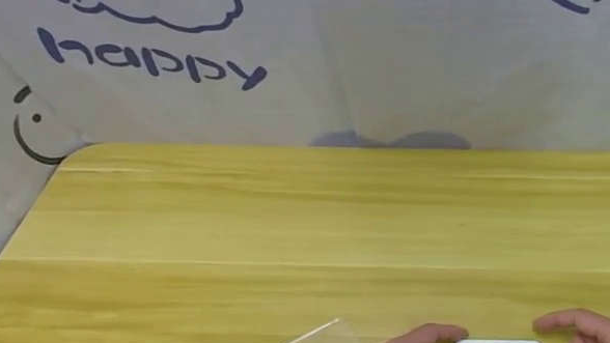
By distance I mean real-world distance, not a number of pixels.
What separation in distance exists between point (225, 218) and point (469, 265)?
10.46 inches

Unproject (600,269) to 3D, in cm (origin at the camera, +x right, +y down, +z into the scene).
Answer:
(28.8, 10.6, 45.9)

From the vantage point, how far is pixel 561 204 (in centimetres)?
52.7

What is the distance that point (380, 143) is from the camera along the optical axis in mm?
629

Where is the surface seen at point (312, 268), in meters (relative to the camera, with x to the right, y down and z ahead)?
(0.008, 0.108, 0.534)

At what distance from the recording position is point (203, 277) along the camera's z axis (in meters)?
0.55

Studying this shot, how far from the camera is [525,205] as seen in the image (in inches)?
21.17

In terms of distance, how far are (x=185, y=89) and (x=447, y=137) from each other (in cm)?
28.9

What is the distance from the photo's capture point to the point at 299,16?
19.80 inches

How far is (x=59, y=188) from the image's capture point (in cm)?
69.0

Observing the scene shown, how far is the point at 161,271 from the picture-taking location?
56.8 cm

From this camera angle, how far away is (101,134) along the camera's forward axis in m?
0.71

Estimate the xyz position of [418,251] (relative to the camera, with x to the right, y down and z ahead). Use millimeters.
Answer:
(114, 90, 522)

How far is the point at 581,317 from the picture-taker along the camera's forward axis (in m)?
0.38
